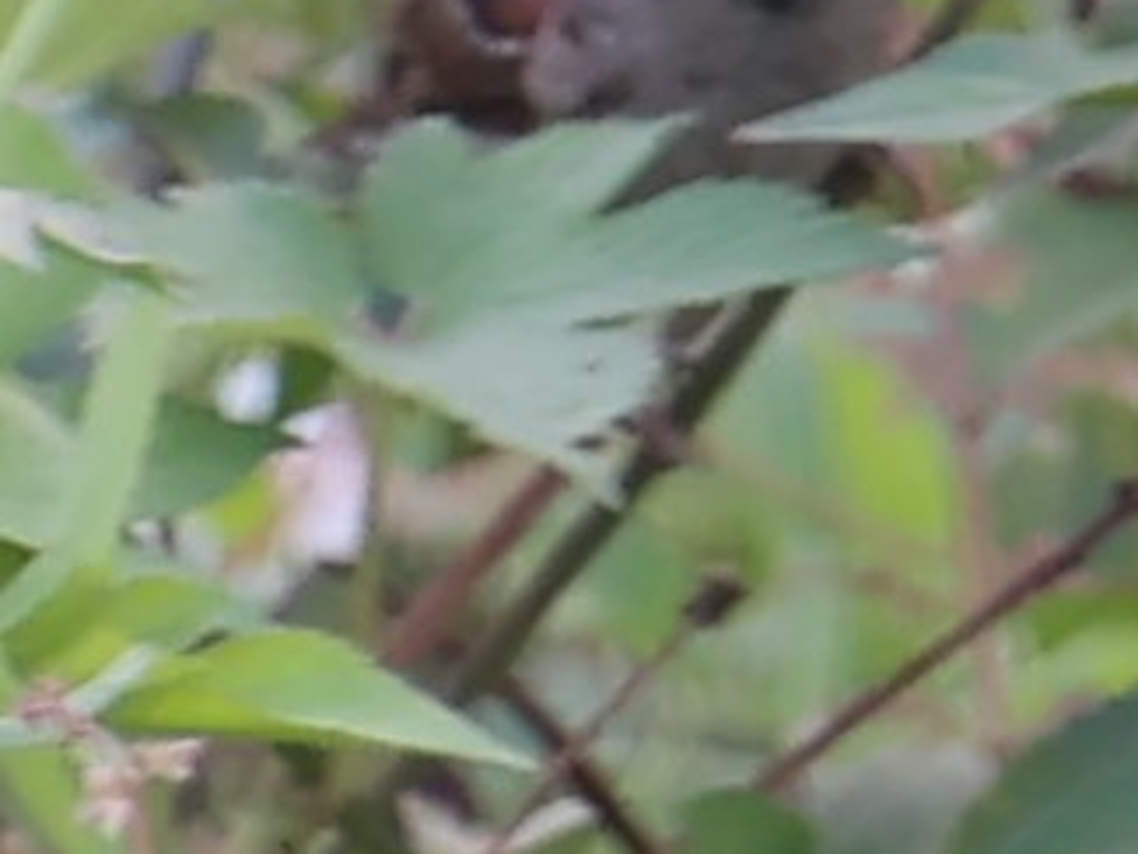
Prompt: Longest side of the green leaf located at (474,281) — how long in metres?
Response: around 0.057 m

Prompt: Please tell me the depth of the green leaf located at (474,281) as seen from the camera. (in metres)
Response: around 0.492 m

